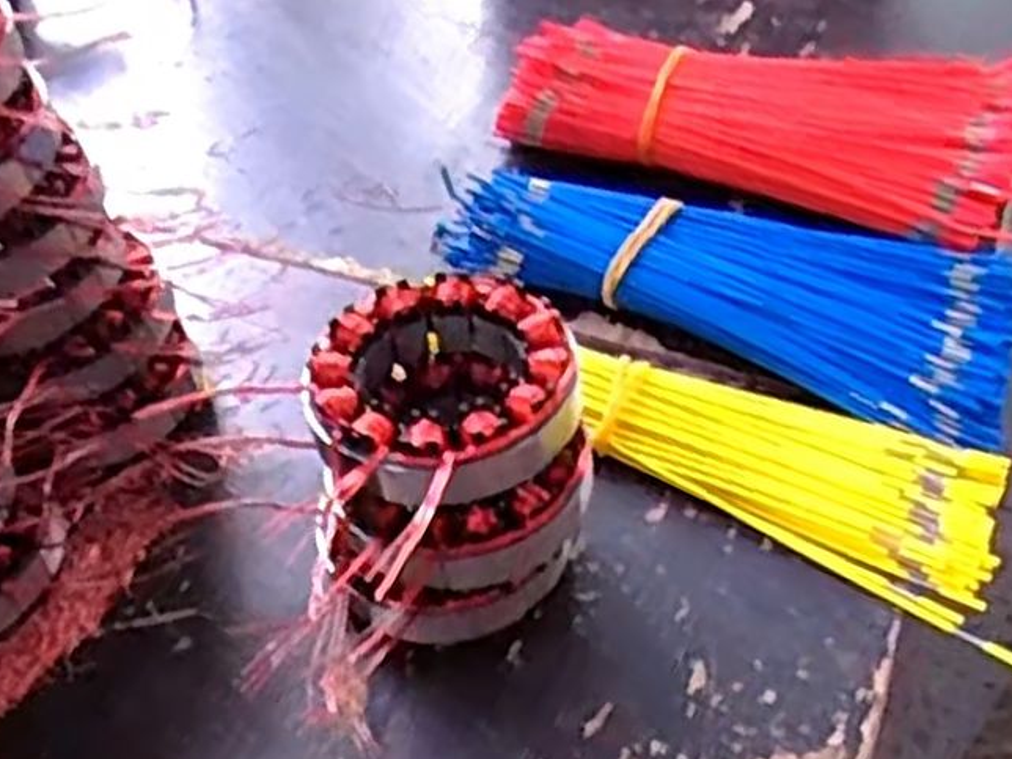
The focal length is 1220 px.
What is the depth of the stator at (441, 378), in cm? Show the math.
Edge pixels: (302, 387), (579, 387)
Actual size ≈ 9.2 cm
Size in the image = 579 - 302 = 277 px
Depth = focal length · actual size / size in the image = 1220 · 9.2 / 277 = 40.5 cm
